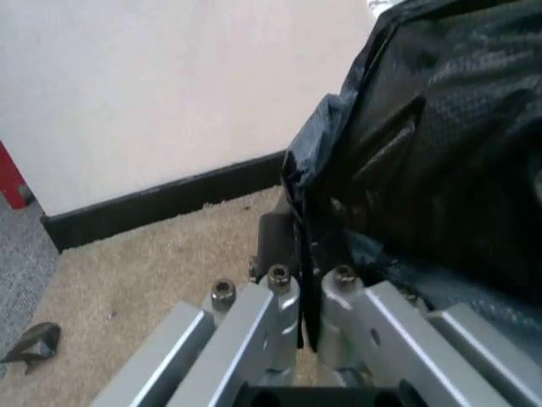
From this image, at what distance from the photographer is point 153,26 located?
1.234 feet

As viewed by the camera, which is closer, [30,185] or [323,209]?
[323,209]

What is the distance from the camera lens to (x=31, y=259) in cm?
49.6

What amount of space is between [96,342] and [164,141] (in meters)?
0.242

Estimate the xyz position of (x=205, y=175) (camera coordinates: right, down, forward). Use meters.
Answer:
(-0.113, -0.036, 0.489)

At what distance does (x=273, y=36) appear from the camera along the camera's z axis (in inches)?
16.05

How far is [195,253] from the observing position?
1.454ft

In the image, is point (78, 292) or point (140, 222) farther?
point (140, 222)

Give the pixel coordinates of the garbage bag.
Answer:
[440,153]

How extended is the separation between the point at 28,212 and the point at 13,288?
202 millimetres

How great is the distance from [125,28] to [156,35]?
3.9 centimetres

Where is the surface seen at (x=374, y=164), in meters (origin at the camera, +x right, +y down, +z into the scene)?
(0.045, -0.012, 0.115)

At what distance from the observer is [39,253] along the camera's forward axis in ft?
1.653

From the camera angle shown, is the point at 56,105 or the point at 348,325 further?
the point at 56,105

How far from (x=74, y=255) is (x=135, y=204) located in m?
0.127

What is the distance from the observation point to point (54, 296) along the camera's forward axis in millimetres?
426

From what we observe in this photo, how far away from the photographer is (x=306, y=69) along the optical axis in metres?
0.438

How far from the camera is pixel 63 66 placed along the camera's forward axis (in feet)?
1.244
